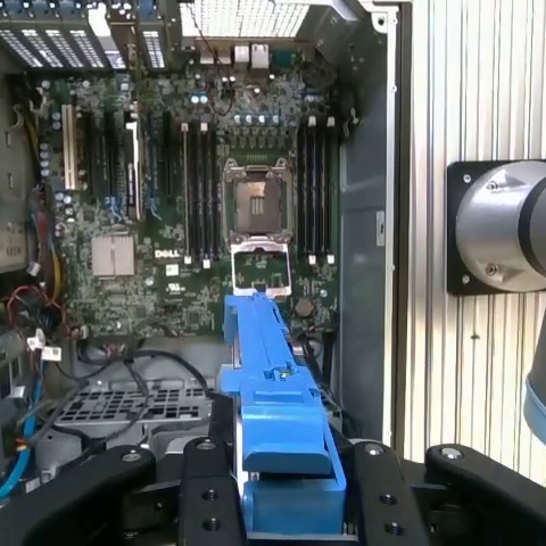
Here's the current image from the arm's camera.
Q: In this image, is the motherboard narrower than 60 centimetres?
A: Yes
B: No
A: A: Yes
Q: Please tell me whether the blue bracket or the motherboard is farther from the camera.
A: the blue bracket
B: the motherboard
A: B: the motherboard
